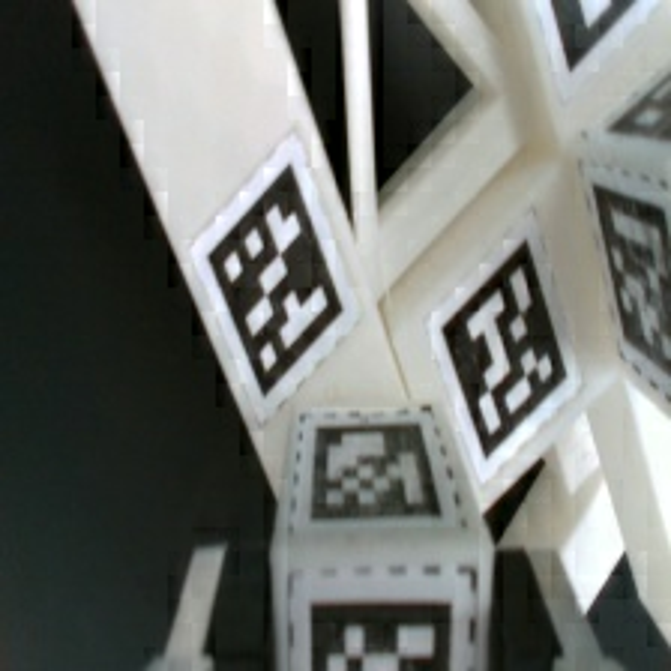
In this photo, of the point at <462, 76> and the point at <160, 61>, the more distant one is the point at <462, 76>.
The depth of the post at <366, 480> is 75 mm.
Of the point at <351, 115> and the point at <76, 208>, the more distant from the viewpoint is the point at <76, 208>.
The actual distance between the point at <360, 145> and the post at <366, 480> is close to 48 mm.
